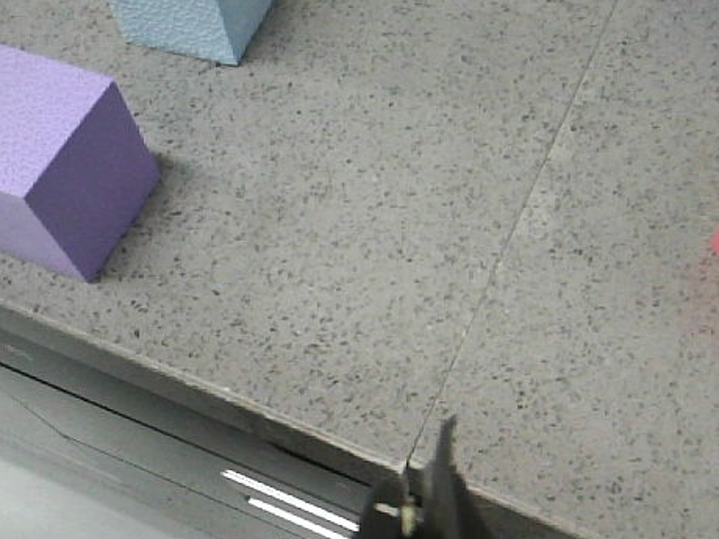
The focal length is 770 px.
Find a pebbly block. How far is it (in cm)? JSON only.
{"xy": [197, 13], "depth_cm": 35.0}
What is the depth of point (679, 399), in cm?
29.2
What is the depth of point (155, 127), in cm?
36.0
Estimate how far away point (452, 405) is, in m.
0.29
